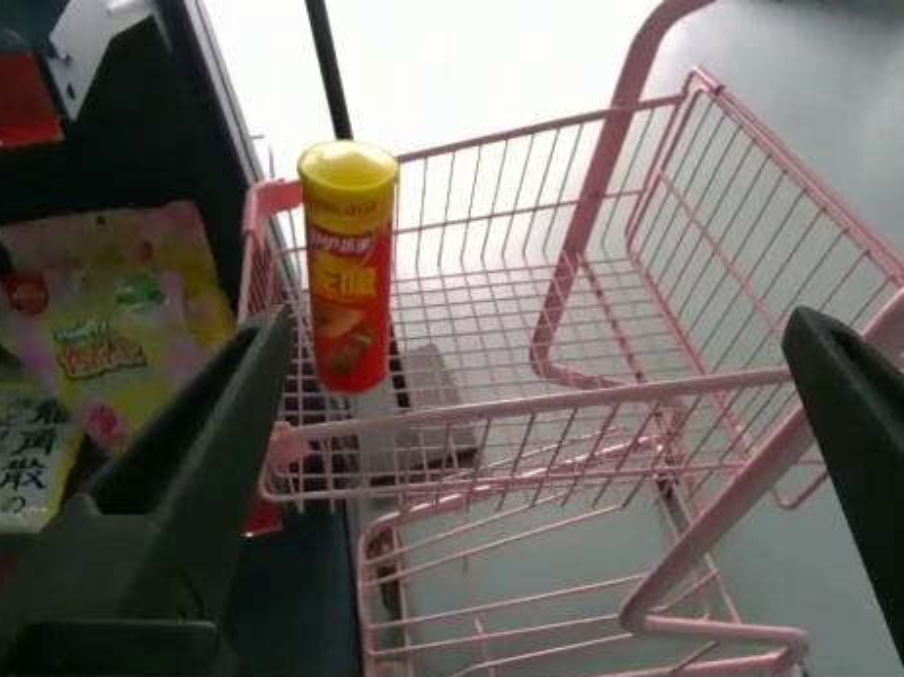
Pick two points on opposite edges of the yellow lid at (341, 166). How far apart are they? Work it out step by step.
Real size ≈ 6.6 cm
Edge pixels: (299, 166), (397, 166)
Size in the image = 397 - 299 = 98 px
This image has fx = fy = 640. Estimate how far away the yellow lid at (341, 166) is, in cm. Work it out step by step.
Depth = focal length × real size / size in the image = 640 × 6.6 / 98 = 43.1 cm
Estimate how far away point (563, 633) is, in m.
1.01
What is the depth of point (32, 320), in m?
0.55
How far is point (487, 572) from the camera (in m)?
1.09
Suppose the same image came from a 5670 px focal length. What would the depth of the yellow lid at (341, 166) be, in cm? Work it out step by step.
Depth = focal length × real size / size in the image = 5670 × 6.6 / 98 = 381.9 cm
